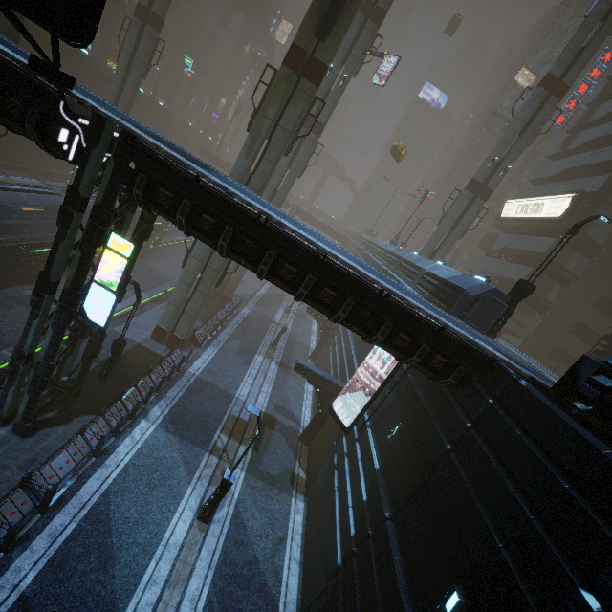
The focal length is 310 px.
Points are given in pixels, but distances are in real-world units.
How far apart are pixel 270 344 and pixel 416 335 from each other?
21.3 m

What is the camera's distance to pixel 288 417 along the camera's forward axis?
2148cm

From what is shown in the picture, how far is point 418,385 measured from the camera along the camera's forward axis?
12.5 metres

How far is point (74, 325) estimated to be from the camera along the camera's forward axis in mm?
12938

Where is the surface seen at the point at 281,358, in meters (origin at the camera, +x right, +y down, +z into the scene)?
(-2.27, 4.86, 28.55)

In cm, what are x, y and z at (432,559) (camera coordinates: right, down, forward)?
(324, 649, 783)

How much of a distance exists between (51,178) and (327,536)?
140ft

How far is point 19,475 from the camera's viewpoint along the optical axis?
10.6 meters

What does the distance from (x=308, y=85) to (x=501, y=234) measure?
1155 inches

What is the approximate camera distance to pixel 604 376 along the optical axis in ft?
22.3

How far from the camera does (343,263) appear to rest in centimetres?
774

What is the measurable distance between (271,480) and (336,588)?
658cm

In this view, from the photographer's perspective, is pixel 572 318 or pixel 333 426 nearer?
pixel 333 426

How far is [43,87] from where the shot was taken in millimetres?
7844

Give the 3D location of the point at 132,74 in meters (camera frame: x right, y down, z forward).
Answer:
(-14.71, -19.66, 25.94)

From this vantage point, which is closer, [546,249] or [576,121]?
[546,249]

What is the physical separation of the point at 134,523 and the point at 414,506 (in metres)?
9.98

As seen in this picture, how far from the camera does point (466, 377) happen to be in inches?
372

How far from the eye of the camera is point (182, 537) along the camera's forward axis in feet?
38.4

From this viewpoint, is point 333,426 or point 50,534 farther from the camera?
point 333,426

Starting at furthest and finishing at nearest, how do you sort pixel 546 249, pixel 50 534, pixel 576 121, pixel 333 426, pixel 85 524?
pixel 576 121 → pixel 546 249 → pixel 333 426 → pixel 85 524 → pixel 50 534

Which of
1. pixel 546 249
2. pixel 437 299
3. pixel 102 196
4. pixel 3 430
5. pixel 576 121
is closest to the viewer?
pixel 102 196

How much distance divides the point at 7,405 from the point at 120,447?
4.38m
